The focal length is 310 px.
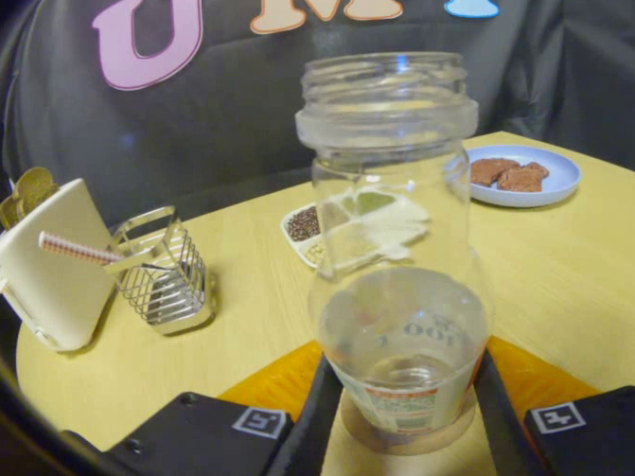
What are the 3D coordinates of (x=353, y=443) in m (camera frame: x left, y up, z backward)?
(-0.009, -0.150, -0.157)

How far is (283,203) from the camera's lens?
45.2 centimetres

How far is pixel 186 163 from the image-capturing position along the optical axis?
0.570 metres

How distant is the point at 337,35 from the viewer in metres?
0.494

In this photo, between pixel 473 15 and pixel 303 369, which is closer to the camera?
pixel 303 369

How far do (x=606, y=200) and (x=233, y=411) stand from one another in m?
0.534

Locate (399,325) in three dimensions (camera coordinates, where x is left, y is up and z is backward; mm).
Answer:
(-22, -29, -82)

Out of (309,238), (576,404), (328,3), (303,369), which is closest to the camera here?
(576,404)

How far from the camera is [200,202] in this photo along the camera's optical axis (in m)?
0.621

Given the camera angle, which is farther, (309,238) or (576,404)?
(309,238)

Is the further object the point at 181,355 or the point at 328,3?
the point at 328,3

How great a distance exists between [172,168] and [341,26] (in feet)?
1.517

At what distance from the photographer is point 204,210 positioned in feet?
2.074

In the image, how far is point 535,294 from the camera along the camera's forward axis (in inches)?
8.69

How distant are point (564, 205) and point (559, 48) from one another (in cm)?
79.0

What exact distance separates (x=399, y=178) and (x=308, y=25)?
0.609m

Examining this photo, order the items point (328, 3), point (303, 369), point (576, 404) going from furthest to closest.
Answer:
1. point (328, 3)
2. point (303, 369)
3. point (576, 404)

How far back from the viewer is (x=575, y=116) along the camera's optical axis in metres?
0.669

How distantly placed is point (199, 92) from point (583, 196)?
2.309ft

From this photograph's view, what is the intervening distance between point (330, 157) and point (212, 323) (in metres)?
0.253

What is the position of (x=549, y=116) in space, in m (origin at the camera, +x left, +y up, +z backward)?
(-0.689, 0.436, -0.688)

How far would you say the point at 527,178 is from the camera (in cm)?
36.0

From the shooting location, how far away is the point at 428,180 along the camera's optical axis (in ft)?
0.214
